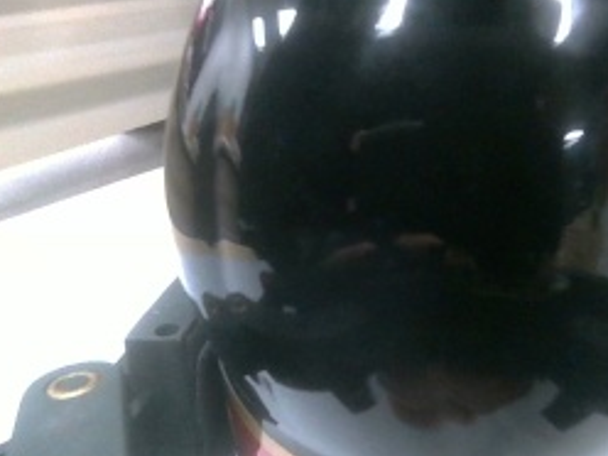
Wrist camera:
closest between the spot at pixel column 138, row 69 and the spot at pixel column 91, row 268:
the spot at pixel column 91, row 268
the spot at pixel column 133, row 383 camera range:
8.0 cm
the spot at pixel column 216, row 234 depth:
6.3 cm
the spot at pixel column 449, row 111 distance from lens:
4.8 cm
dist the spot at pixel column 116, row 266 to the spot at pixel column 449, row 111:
28.3 cm
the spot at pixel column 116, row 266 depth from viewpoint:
30.5 cm
